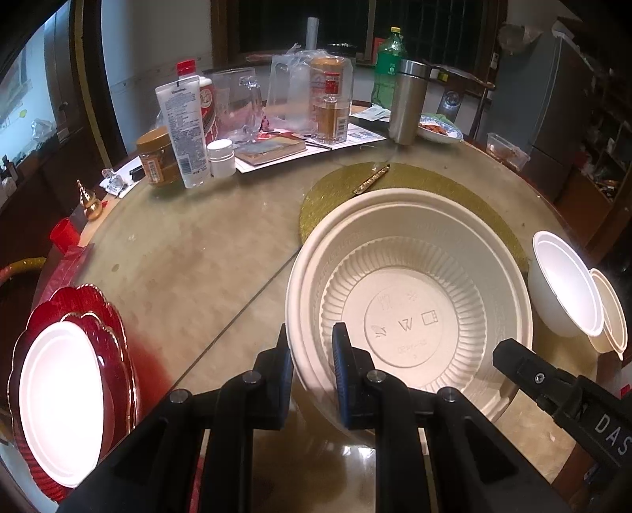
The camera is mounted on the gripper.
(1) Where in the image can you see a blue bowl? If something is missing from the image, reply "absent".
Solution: absent
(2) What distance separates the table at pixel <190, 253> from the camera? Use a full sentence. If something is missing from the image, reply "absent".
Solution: The z-distance from the camera to the table at pixel <190, 253> is 26.5 centimeters.
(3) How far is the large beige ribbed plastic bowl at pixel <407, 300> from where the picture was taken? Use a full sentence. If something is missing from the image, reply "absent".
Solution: The z-distance from the camera to the large beige ribbed plastic bowl at pixel <407, 300> is 15.5 centimeters.
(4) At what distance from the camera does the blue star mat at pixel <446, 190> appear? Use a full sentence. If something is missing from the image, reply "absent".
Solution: absent
